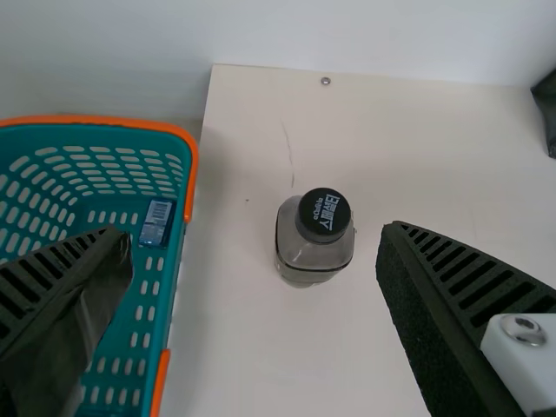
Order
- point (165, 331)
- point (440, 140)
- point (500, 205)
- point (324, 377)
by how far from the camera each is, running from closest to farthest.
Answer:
point (165, 331) < point (324, 377) < point (500, 205) < point (440, 140)

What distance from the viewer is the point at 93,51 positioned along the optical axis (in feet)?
1.611

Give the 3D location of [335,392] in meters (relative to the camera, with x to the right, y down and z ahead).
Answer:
(0.060, 0.196, 0.348)

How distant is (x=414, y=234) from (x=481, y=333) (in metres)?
0.041

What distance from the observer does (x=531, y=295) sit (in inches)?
2.91

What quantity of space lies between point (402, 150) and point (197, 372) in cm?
37.4

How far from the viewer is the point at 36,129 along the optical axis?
409mm

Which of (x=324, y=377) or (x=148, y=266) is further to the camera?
(x=148, y=266)

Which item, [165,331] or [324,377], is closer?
[165,331]

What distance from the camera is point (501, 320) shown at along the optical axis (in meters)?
0.064

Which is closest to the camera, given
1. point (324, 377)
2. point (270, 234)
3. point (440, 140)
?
point (324, 377)

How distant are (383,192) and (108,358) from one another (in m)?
0.445

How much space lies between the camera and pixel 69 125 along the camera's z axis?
0.410m

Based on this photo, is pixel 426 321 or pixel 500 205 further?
pixel 500 205

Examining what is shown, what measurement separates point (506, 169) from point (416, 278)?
1.548 feet

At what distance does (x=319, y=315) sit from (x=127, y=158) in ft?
1.074

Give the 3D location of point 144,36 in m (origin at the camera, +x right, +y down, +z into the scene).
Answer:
(-0.185, -0.230, 0.464)

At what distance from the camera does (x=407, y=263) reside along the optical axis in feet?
0.304

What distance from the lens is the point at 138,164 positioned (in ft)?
1.560

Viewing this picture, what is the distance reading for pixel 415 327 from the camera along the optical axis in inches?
3.35

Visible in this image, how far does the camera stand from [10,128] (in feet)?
1.306

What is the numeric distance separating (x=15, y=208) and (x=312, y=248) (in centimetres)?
40.5

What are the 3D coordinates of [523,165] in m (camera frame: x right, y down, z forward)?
(0.341, -0.052, 0.466)
